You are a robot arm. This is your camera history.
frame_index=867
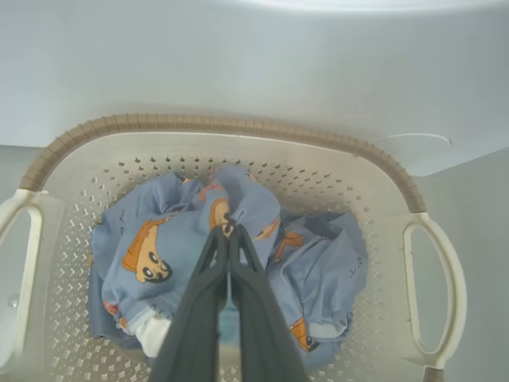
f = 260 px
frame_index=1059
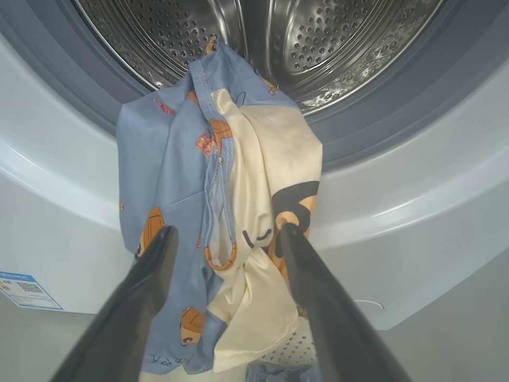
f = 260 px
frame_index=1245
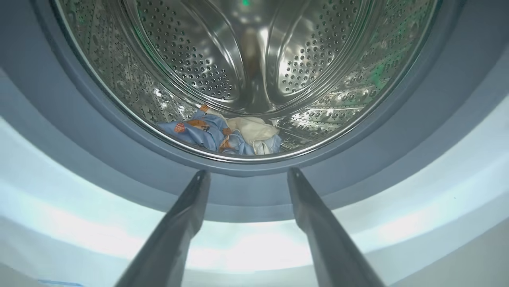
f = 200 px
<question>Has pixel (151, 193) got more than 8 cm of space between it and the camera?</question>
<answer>Yes.</answer>
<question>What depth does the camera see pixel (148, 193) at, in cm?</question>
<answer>17.2</answer>
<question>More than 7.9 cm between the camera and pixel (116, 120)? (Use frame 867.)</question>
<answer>Yes.</answer>
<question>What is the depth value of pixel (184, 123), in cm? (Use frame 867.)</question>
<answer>18.1</answer>
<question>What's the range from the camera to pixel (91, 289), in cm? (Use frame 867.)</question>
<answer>21.2</answer>
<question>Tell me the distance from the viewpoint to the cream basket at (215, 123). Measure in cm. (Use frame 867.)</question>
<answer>18.7</answer>
